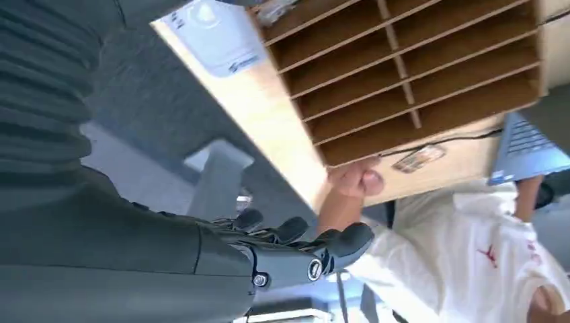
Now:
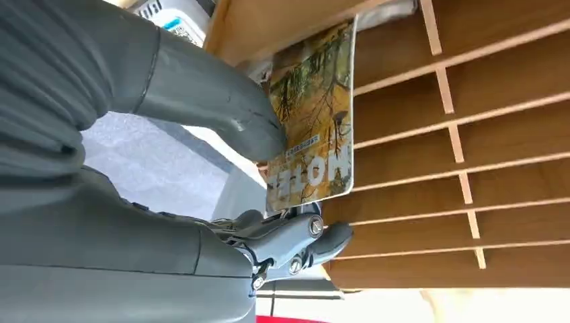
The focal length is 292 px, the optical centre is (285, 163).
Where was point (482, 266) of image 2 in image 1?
[418, 125]
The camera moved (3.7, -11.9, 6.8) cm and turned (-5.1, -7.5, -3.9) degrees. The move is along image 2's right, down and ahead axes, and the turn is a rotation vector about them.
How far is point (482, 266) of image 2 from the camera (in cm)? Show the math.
In image 1: (418, 125)
Lens distortion: small
Corrected for the turn = (418, 125) rotated by (5.1, 7.5, 3.9) degrees = (473, 106)
Shift in y = 106 − 266 = -160 px
Pixels from centre = 106 − 163 = -57 px
Depth = (focal length × move down − pixels from centre × move ahead) / shift = (292 × (-11.9) − (-57) × 6.8) / (-160) = (-3474.8 − (-387.6)) / (-160) = -3087.2 / (-160) = 19.3 cm
